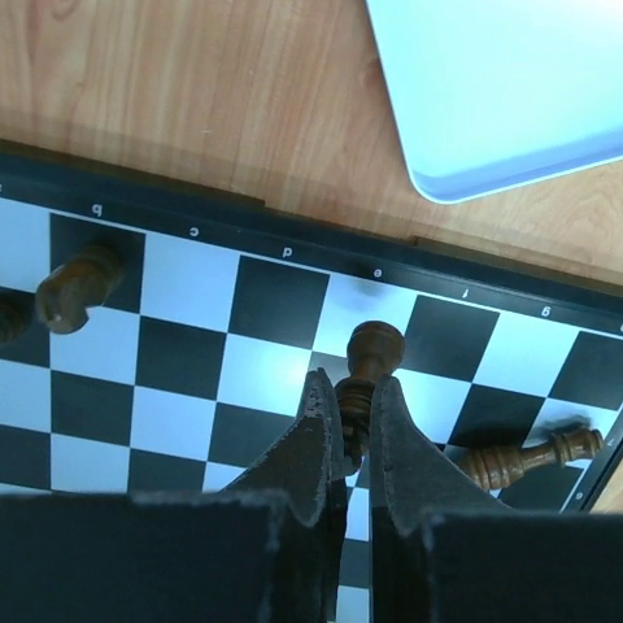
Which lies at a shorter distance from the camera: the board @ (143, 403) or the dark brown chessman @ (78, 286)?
the dark brown chessman

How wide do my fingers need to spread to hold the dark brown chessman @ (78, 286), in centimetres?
1.6 centimetres

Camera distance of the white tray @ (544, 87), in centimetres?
18.2 centimetres

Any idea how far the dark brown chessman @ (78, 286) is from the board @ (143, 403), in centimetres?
6.8 centimetres

